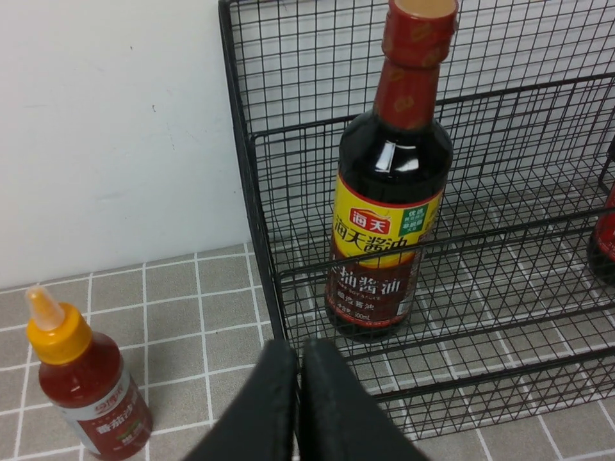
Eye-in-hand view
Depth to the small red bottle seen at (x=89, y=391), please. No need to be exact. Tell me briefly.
Measured from the camera, the small red bottle seen at (x=89, y=391) is 0.34 meters away.
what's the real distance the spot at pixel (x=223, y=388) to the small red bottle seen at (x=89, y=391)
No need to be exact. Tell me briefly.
The spot at pixel (x=223, y=388) and the small red bottle seen at (x=89, y=391) are 0.13 meters apart.
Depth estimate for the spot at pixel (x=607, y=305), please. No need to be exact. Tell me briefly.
Seen from the camera, the spot at pixel (x=607, y=305) lies at a depth of 0.49 meters.
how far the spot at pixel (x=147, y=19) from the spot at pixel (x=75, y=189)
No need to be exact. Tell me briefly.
Straight-line distance, the spot at pixel (x=147, y=19) to the spot at pixel (x=75, y=189): 0.16 meters.
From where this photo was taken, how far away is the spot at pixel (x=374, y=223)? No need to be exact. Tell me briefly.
The camera sees the spot at pixel (x=374, y=223) at a depth of 0.34 meters.
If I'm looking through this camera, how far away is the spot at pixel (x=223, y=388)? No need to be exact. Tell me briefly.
Along the camera's viewing axis, the spot at pixel (x=223, y=388) is 0.45 meters out.
